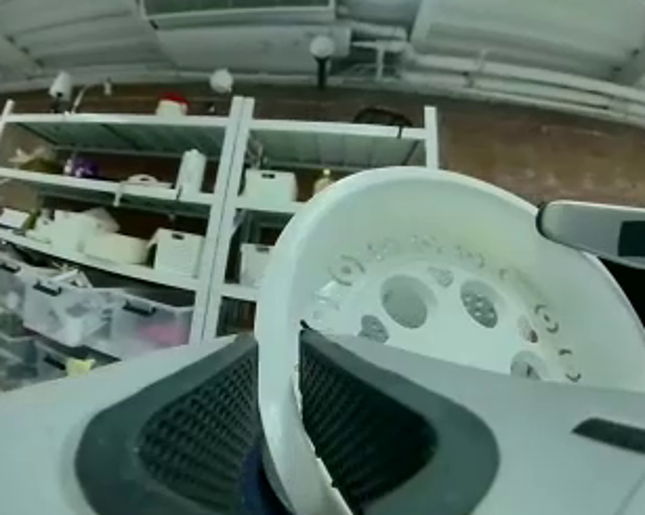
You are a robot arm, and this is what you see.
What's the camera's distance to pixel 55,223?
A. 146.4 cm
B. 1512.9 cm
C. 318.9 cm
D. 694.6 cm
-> A
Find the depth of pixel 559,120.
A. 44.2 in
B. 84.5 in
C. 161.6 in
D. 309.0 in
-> B
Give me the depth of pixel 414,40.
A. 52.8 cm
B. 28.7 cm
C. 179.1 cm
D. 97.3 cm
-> C
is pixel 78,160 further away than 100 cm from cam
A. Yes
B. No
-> A
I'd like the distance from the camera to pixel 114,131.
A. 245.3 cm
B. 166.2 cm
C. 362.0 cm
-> B
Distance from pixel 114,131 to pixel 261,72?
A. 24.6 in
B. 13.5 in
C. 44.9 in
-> C
